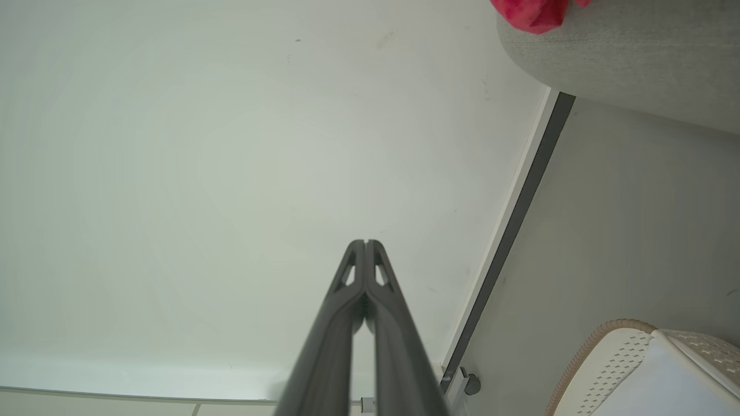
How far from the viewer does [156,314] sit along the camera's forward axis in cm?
84.8

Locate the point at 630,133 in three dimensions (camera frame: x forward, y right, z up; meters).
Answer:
(0.479, 0.464, 0.174)

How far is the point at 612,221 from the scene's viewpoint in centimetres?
51.0

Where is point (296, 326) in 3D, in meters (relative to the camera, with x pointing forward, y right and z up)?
(0.920, -0.234, -0.312)

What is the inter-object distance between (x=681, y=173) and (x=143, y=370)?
1.53m

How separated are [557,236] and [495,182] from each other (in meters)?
0.19

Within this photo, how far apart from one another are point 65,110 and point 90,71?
0.11 meters

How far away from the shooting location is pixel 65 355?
3.033 ft

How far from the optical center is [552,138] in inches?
25.12

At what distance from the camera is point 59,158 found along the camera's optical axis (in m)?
0.58

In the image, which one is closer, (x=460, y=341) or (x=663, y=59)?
(x=663, y=59)

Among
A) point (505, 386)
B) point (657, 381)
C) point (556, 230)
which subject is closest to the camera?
point (657, 381)

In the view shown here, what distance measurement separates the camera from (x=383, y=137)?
61.8 centimetres

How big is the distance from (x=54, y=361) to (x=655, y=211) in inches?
67.93

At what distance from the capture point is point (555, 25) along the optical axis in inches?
8.16

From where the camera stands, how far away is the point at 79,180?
61.4cm

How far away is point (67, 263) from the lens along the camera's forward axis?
72.9 centimetres

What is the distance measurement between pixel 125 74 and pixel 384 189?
564 mm

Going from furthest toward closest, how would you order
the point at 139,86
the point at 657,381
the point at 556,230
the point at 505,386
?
the point at 505,386 → the point at 556,230 → the point at 139,86 → the point at 657,381

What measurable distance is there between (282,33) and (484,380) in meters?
1.06

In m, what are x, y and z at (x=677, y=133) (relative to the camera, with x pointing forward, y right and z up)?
(0.404, 0.472, 0.149)

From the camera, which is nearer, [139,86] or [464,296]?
[139,86]

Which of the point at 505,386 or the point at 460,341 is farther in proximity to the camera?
the point at 460,341
